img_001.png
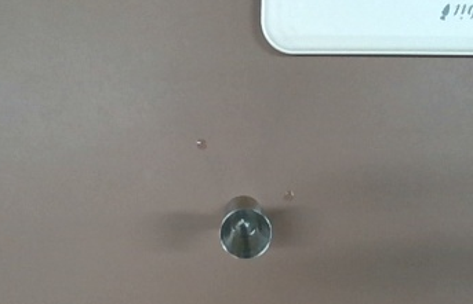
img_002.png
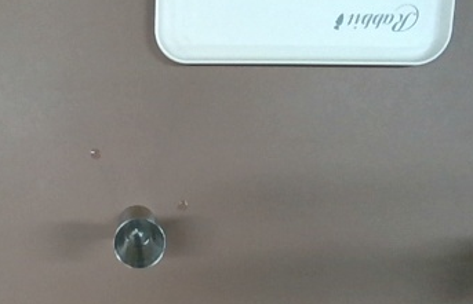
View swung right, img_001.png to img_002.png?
yes
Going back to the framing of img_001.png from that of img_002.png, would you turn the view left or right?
left
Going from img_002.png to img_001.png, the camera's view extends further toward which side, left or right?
left
